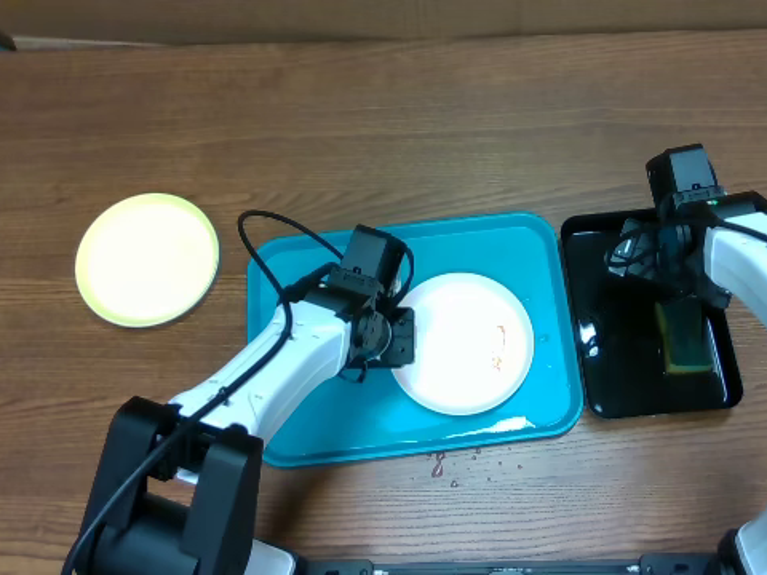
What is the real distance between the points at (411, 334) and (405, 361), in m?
0.031
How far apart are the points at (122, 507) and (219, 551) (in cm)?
6.7
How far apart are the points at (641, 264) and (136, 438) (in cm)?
58.0
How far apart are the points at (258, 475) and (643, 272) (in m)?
0.525
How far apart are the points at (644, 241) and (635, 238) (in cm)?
2.3
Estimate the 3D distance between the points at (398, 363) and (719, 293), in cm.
37.8
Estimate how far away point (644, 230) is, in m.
0.842
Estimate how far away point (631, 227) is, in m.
0.865
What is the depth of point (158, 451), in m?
0.481
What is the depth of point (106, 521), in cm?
44.4
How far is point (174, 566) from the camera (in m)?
0.440
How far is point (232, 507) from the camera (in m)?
0.434
